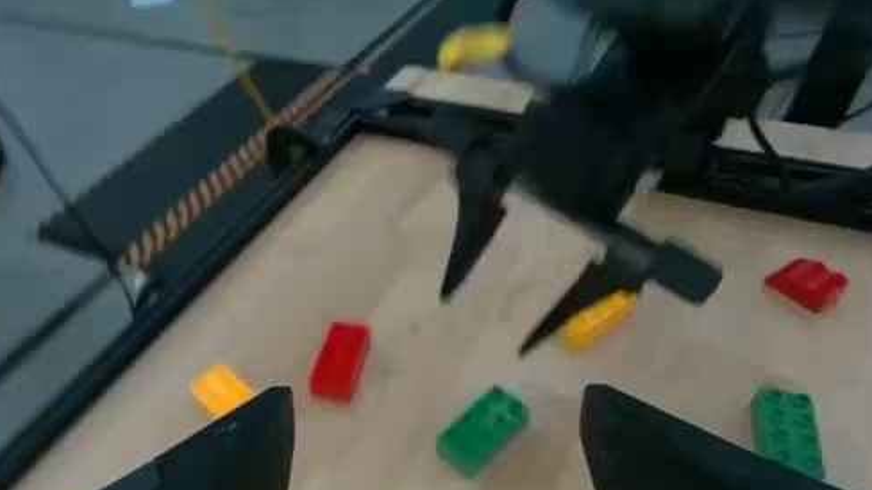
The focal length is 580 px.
the green block seen at <479, 433> physical width: 3.5 cm
longest extent of the green block seen at <479, 433>: 6.5 cm
distance from camera to the green block seen at <479, 433>: 39.8 cm
